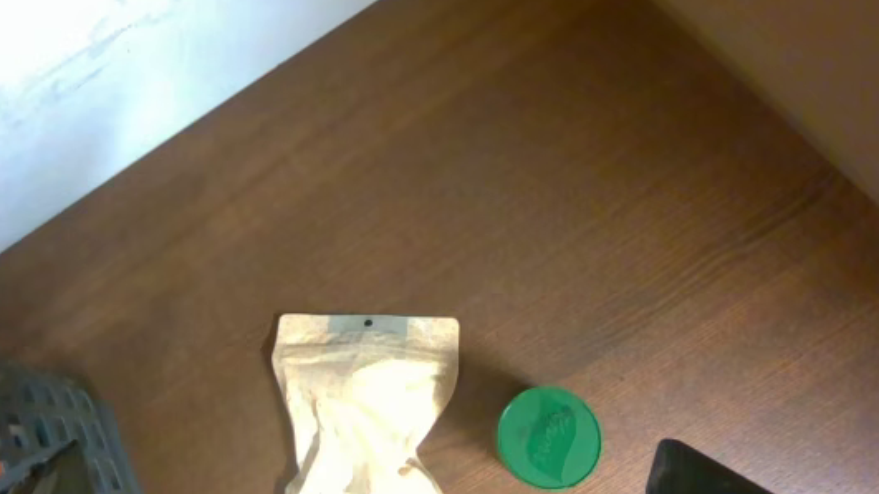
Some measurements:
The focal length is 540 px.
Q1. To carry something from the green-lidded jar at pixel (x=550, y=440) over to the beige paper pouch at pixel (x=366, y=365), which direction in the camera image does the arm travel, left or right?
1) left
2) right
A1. 1) left

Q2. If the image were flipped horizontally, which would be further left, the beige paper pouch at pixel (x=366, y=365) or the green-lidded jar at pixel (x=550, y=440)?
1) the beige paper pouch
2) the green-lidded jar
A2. 2) the green-lidded jar

